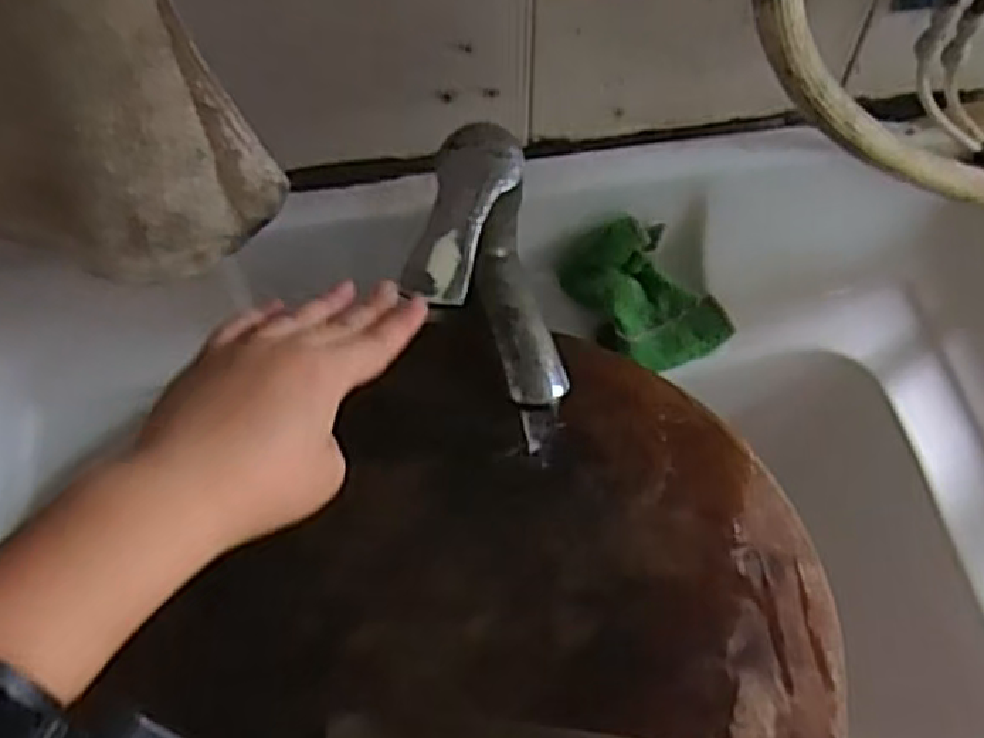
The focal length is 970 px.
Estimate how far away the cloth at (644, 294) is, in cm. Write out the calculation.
Opposite edges: (591, 228), (688, 362)
Physical size ≈ 10.5 cm
Apparent size = sqrt((688 - 591)^2 + (362 - 228)^2) = 165 px
Depth = focal length * physical size / apparent size = 970 * 10.5 / 165 = 61.7 cm
